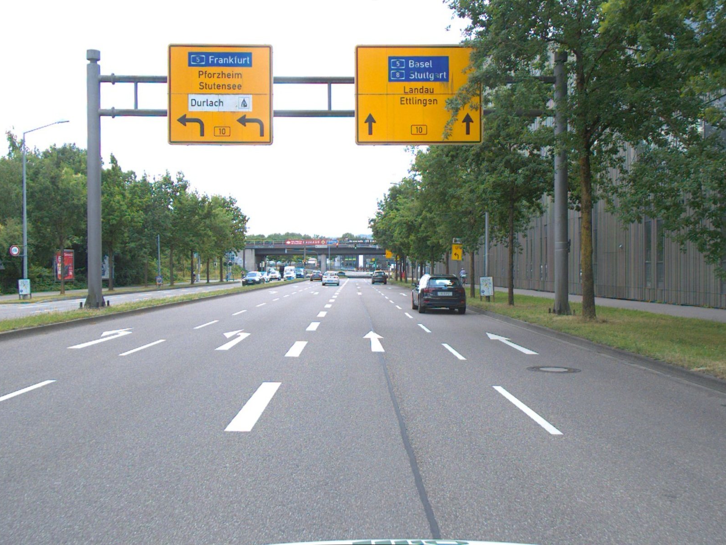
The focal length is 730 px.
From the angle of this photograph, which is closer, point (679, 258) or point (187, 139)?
point (187, 139)

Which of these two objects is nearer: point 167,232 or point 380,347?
point 380,347

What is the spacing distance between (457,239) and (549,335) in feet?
81.0

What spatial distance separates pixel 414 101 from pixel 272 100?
14.5 feet

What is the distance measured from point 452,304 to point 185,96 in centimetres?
1138

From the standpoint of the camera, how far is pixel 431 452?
6287 mm

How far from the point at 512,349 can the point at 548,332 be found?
4.44 meters

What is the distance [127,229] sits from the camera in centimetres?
6794

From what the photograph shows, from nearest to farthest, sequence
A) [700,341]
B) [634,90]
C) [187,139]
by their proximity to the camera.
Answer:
[700,341]
[634,90]
[187,139]

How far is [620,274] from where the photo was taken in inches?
1425

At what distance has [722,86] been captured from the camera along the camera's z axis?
10.2 m

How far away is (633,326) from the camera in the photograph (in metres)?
18.0

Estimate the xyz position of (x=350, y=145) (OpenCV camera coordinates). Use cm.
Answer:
(-38, -382, 2316)

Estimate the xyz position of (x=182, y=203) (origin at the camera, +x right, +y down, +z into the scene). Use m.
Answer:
(-19.01, -6.95, 77.50)

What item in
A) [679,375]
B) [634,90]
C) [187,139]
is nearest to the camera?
[679,375]

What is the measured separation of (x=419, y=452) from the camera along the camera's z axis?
6301 mm

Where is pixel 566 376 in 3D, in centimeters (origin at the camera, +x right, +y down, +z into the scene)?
(304, 148, 1091)

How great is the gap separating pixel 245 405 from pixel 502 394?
3.27 meters

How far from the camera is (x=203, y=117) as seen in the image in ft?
74.7

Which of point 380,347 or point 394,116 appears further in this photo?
point 394,116

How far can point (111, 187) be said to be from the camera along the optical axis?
59.9 metres

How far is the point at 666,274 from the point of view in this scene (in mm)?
30776

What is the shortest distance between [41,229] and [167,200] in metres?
29.2
